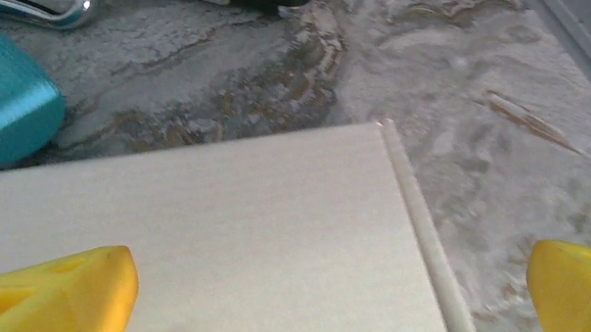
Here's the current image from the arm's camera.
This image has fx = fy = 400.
The z-distance from the camera to the box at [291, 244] is 12 cm.
In the photo, the box is found to the left of the gripper.
